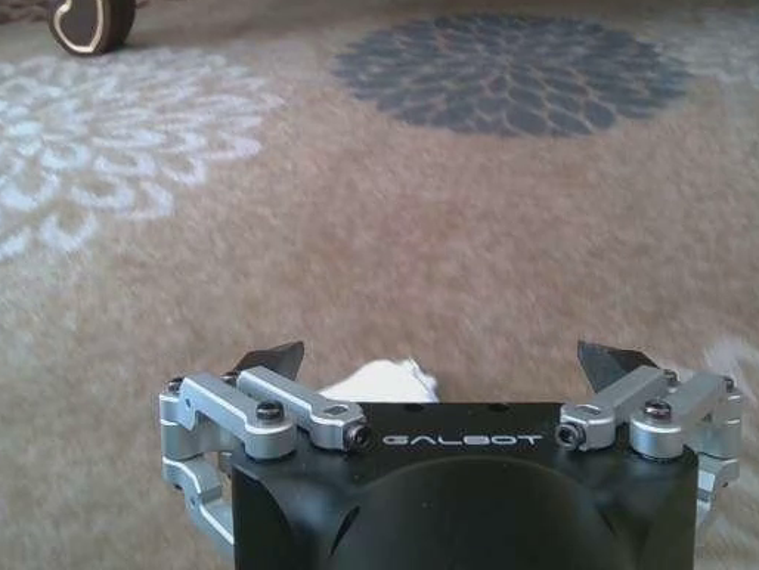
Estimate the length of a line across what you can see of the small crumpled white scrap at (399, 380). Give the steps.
Real size ≈ 4.2 cm
Edge pixels: (341, 380), (436, 380)
Size in pixels = 436 − 341 = 95 px
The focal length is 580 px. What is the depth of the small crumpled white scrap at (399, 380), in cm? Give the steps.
Depth = focal length × real size ÷ size in pixels = 580 × 4.2 ÷ 95 = 25.6 cm
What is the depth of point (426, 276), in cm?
33.9
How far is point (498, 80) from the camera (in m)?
0.589
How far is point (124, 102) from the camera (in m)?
0.561
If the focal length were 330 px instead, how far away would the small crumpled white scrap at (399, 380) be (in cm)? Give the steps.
Depth = focal length × real size ÷ size in pixels = 330 × 4.2 ÷ 95 = 14.6 cm
